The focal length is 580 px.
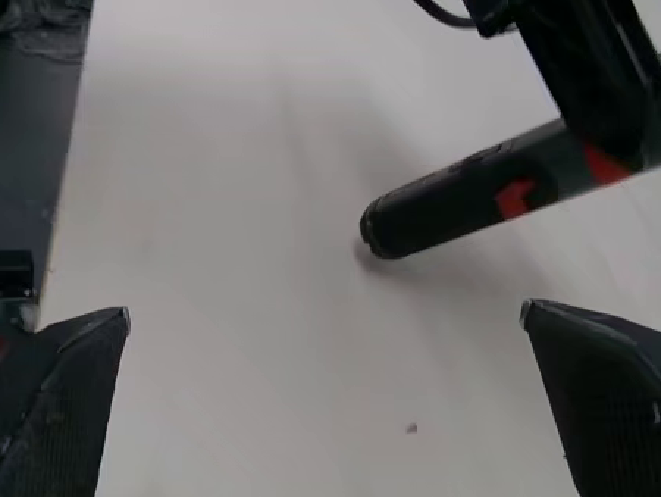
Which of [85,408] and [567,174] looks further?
[567,174]

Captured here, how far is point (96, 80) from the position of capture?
344mm

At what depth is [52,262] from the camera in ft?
0.828

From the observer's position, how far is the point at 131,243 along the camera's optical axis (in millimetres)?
274

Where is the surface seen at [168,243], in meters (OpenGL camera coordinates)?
(-0.080, 0.003, -0.281)

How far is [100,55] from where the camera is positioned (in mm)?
360

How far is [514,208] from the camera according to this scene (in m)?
0.254

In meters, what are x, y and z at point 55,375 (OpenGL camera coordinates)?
(-0.034, -0.016, -0.068)

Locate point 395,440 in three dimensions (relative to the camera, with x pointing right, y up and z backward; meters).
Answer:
(0.027, -0.081, -0.246)

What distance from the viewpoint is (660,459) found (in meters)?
0.070

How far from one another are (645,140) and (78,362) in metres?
0.204

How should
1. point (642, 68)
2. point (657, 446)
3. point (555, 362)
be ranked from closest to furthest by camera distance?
point (657, 446) → point (555, 362) → point (642, 68)

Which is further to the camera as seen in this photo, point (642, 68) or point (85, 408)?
point (642, 68)

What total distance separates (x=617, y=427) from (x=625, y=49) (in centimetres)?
16.3

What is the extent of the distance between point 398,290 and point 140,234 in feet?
0.439

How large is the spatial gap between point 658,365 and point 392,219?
216mm

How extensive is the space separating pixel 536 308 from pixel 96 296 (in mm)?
201

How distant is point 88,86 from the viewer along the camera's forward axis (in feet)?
1.112

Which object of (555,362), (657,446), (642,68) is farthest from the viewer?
(642,68)

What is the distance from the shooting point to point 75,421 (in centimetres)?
7.3

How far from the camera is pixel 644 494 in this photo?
73 mm

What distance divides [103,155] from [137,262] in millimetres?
75
